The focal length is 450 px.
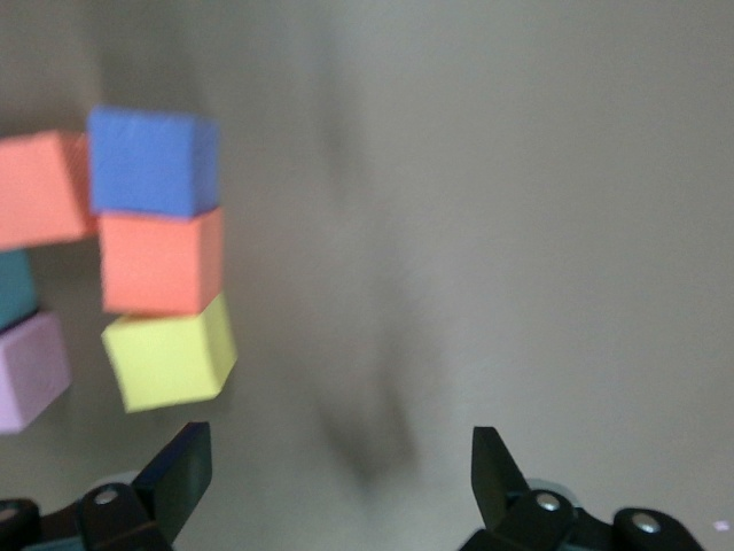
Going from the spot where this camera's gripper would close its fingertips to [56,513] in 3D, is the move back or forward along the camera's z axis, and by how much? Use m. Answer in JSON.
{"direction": "back", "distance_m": 0.061}

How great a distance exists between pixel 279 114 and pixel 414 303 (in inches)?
6.90

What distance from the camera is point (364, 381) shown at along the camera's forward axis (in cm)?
37.4

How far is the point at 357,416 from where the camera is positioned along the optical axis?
1.254 ft

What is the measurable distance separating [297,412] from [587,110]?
0.331 m

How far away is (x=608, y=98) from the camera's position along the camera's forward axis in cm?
32.8

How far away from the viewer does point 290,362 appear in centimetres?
36.5

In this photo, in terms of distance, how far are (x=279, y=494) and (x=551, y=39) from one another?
429 mm

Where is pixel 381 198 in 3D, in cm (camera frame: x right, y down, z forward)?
(0.8, -6.2, 33.5)

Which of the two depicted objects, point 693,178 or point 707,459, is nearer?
point 693,178

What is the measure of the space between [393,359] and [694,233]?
26.7 centimetres

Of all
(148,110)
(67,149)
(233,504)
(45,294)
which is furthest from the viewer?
(233,504)

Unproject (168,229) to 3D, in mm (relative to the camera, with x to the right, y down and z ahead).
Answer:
(-125, -32, 274)

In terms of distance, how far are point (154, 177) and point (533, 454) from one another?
383 mm

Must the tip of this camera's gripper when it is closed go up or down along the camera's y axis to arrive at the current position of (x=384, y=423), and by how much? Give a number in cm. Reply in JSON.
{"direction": "down", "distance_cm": 6.1}

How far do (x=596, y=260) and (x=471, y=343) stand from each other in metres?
0.122

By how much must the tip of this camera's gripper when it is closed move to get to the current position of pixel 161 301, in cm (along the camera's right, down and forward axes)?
(-12.4, -4.9, 12.0)

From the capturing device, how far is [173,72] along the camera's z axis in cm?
30.4

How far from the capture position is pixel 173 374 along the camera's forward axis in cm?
29.8

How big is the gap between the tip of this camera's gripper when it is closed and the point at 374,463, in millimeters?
253

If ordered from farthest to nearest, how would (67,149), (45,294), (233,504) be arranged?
(233,504) > (45,294) > (67,149)

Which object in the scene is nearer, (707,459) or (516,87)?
(516,87)

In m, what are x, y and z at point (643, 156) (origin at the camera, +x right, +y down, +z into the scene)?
(0.212, -0.096, 0.341)

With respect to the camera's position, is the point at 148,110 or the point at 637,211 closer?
the point at 148,110

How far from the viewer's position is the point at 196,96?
1.012 feet

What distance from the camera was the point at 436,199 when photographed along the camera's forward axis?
0.338 meters

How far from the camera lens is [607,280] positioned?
0.366 m
